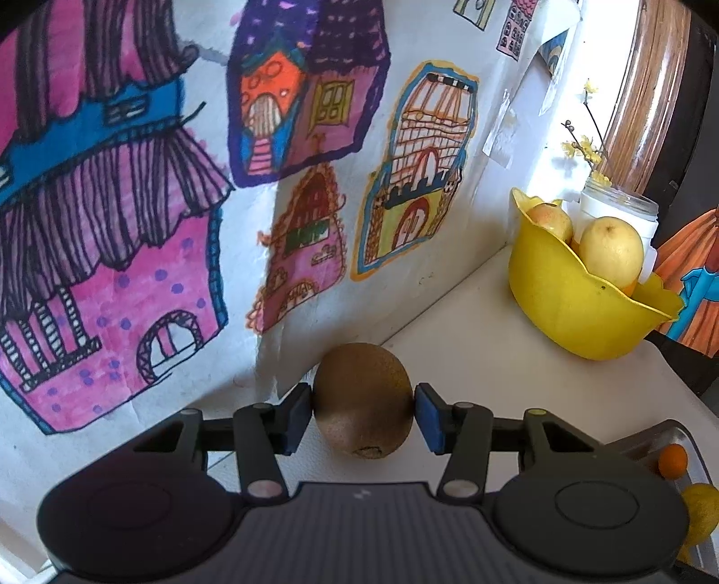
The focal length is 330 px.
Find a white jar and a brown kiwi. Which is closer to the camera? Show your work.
White jar: pixel (620, 215), depth ≈ 20.0 cm
Brown kiwi: pixel (362, 400), depth ≈ 13.1 cm
Compare the depths: 13.1 < 20.0
Answer: brown kiwi
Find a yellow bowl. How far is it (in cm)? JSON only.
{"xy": [570, 309], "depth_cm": 23.9}
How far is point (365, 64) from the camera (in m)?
0.078
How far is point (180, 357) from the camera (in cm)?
8.8
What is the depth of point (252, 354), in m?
0.111
